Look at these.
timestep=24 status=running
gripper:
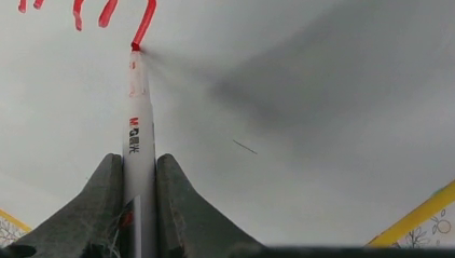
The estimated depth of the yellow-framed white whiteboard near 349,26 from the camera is 15.1 centimetres.
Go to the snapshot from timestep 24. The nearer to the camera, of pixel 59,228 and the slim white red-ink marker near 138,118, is pixel 59,228.
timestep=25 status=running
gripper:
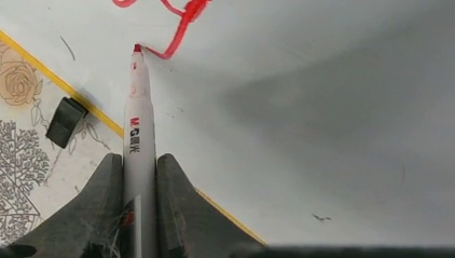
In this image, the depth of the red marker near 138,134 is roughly 14.1 centimetres.
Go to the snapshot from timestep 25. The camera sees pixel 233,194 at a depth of 22.1 centimetres.
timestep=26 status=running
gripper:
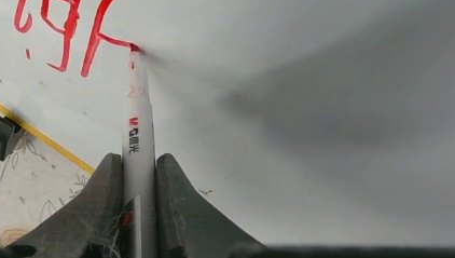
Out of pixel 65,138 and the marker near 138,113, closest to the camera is the marker near 138,113.
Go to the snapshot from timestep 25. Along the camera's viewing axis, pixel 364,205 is 18.1 centimetres out.
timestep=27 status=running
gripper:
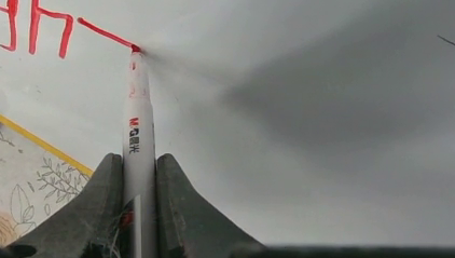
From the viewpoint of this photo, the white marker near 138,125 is 14.5 centimetres away.
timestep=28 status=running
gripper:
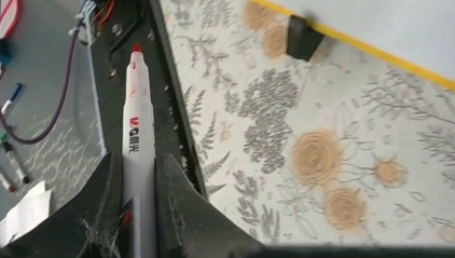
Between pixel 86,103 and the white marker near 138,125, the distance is 48.4 centimetres.
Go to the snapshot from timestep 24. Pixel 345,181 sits 19.2 centimetres from the camera.
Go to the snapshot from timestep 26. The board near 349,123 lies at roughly 16.2 centimetres from the camera.
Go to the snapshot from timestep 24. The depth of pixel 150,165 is 13.1 centimetres.
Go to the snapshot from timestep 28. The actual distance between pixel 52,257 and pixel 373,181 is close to 27.9 centimetres.
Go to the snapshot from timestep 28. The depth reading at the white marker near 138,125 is 14.5 centimetres.
